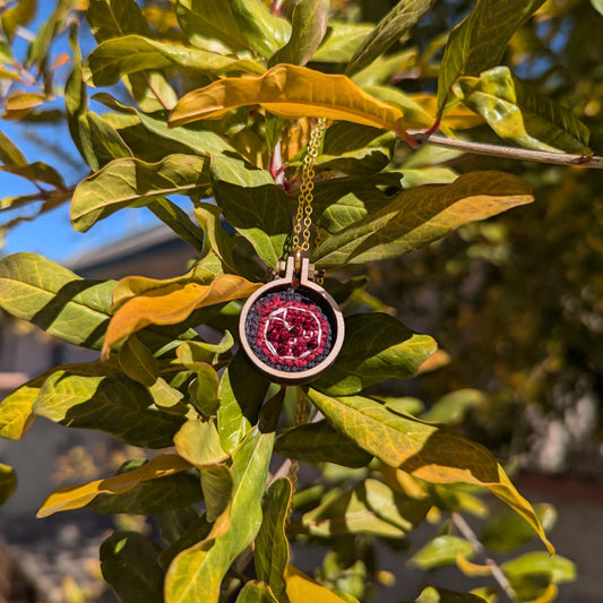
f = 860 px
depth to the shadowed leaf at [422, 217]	21.9 cm
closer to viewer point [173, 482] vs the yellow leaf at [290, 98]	the yellow leaf at [290, 98]
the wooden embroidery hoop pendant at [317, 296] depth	23.9 cm
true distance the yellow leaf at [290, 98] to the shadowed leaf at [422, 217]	4.5 cm
